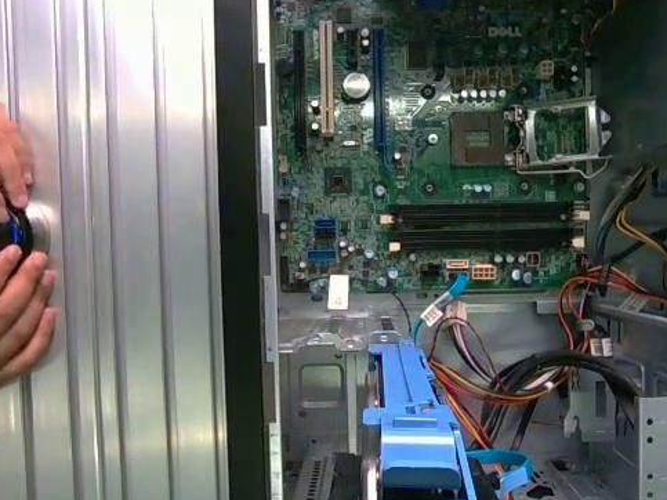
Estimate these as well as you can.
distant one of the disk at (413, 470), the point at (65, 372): The point at (65, 372)
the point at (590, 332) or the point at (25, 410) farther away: The point at (25, 410)
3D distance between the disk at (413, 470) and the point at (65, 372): 427 mm
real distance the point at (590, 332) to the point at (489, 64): 219 mm
